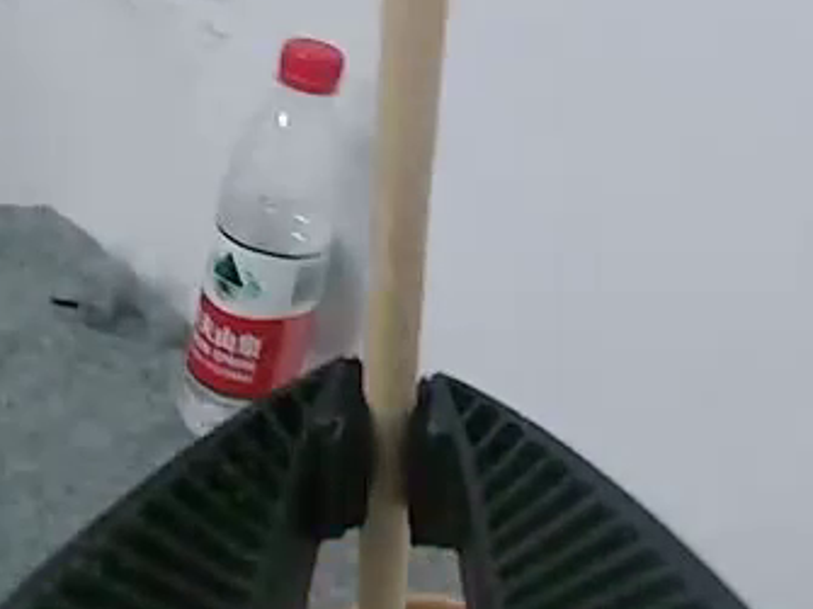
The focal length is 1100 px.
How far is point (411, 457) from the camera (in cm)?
12.5
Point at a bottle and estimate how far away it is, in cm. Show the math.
Pixel: (248, 343)
Opposite edges: (217, 229), (328, 254)
Size in pixels = sqrt((328 - 217)^2 + (254 - 229)^2) = 114 px
Physical size ≈ 6.1 cm
Depth = focal length * physical size / size in pixels = 1100 * 6.1 / 114 = 58.9 cm
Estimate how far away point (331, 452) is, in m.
0.115
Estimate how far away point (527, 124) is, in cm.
56.7
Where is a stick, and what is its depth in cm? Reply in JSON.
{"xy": [389, 386], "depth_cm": 12.6}
